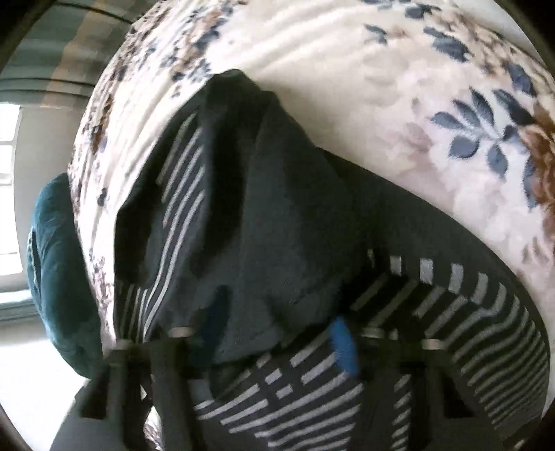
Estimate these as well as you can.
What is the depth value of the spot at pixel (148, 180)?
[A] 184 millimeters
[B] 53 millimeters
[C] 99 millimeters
A

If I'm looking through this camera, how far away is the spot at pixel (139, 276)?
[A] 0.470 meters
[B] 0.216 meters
B

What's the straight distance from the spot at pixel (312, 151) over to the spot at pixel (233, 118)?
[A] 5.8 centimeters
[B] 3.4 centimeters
A

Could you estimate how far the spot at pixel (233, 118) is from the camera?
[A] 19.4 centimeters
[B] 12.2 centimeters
B

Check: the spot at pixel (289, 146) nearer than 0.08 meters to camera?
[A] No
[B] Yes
A

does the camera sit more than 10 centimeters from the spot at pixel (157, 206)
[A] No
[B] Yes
B

